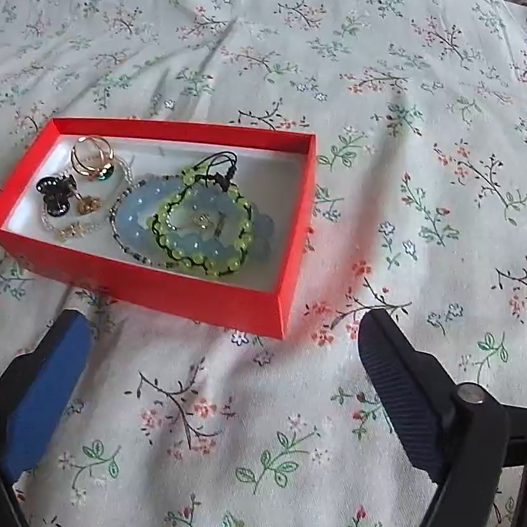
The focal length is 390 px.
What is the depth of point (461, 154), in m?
0.244
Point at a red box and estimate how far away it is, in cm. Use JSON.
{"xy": [212, 302], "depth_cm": 17.3}
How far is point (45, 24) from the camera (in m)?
0.487
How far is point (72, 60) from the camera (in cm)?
39.8
